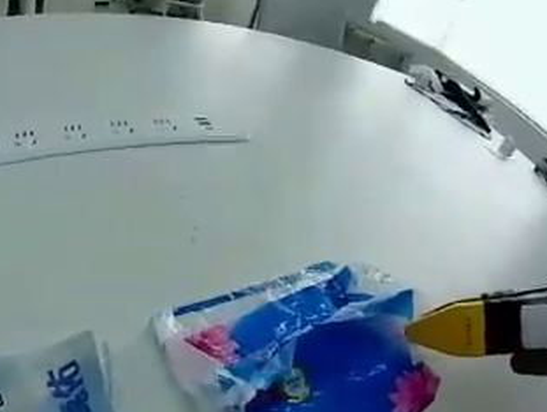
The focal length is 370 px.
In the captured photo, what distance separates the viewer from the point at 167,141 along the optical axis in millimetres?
304

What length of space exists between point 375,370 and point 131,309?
0.130 metres

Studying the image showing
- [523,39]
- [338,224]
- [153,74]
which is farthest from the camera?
[523,39]

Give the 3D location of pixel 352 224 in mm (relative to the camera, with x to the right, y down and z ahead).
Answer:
(65, 14, 300)

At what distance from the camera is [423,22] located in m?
2.204

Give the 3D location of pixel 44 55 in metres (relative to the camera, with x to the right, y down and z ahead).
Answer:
(-0.296, -0.217, 0.401)

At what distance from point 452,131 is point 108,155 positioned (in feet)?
2.755

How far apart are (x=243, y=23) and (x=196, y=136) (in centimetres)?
334.3

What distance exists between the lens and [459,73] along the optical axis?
2.056 meters

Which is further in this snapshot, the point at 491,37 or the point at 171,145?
the point at 491,37

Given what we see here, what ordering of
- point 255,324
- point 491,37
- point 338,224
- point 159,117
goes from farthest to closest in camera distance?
point 491,37 → point 159,117 → point 338,224 → point 255,324

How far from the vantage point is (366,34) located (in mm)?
2124

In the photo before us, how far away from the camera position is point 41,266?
164 millimetres

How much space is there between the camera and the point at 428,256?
0.310 m

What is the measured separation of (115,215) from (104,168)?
5.3 centimetres

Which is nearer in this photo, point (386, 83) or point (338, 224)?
point (338, 224)

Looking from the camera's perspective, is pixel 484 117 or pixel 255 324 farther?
pixel 484 117

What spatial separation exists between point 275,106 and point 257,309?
328 mm

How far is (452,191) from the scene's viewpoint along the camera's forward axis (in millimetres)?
479

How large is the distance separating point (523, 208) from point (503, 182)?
0.335ft

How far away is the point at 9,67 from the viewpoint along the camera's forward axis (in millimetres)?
348

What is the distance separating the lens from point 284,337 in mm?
176

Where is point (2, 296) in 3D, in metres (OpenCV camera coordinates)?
(-0.132, 0.039, 0.142)
